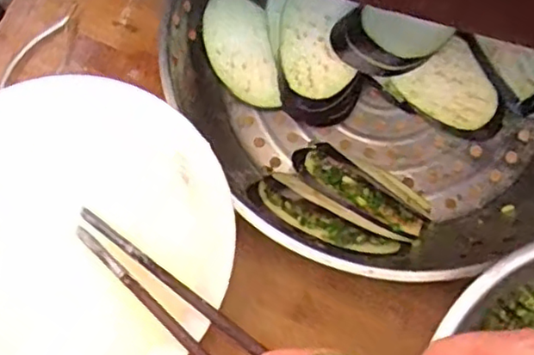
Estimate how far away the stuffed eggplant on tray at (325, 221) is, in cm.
40.9
